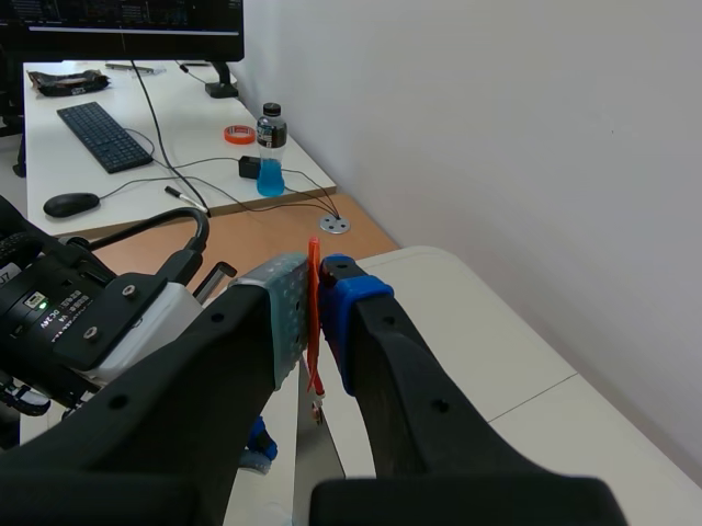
[request] How much distance separates the camera from the thin orange handle at pixel x=313, y=317 in inches?
[reply] 5.0
[request] ok so the surface at x=206, y=109 and the surface at x=280, y=413, which one is further away from the camera in this shot
[reply] surface at x=206, y=109
[request] Estimate how far from the lens the surface at x=599, y=39 is. (in inches)
[reply] 20.7
[request] quick q: the surface at x=131, y=69 under 100 inches from the cam? True or false?
[reply] True.
